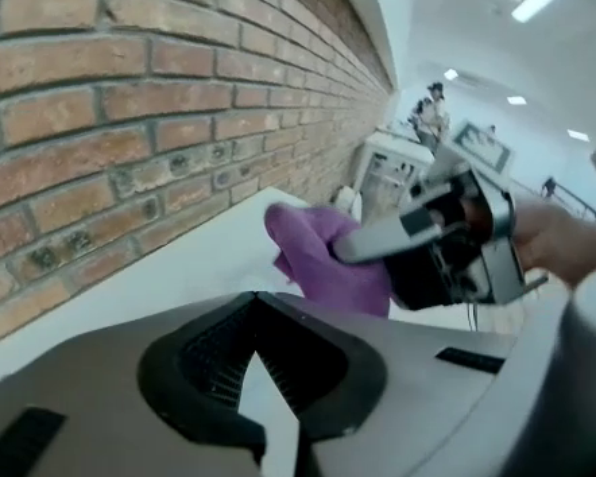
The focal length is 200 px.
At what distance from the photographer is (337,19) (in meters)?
0.49

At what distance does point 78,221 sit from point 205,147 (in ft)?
0.81

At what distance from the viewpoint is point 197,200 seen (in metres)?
0.37

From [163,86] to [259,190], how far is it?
399mm

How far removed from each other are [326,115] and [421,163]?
4.224 feet

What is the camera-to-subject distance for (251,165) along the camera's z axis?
0.48m

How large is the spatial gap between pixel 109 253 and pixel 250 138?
37.6 centimetres

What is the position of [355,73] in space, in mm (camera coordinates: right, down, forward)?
(356, -859, 890)

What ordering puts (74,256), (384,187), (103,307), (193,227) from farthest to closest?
1. (384,187)
2. (193,227)
3. (103,307)
4. (74,256)

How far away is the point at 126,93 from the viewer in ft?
0.50

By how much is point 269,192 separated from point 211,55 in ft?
1.32

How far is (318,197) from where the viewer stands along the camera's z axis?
49.42 inches

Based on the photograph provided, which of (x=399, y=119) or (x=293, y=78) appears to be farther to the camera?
(x=399, y=119)

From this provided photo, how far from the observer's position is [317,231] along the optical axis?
0.548 ft

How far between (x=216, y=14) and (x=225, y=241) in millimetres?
425

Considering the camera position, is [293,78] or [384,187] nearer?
[293,78]

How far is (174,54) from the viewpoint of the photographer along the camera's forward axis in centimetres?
17.5

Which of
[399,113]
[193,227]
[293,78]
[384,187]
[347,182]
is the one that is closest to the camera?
[193,227]

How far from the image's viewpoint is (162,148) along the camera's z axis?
0.24 metres

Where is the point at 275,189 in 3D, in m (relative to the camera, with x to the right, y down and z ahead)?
(-0.066, -0.150, 0.613)

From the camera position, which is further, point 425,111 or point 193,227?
point 425,111

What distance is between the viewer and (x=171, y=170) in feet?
0.92

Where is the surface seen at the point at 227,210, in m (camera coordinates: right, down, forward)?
(-0.173, -0.065, 0.477)
